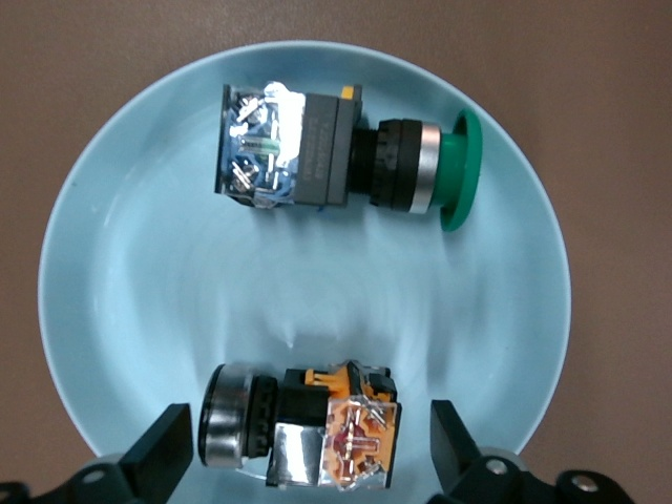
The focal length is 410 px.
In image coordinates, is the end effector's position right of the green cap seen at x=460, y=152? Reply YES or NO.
NO.
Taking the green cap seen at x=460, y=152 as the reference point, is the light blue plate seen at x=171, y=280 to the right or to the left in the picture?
left
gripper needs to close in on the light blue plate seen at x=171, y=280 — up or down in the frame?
up
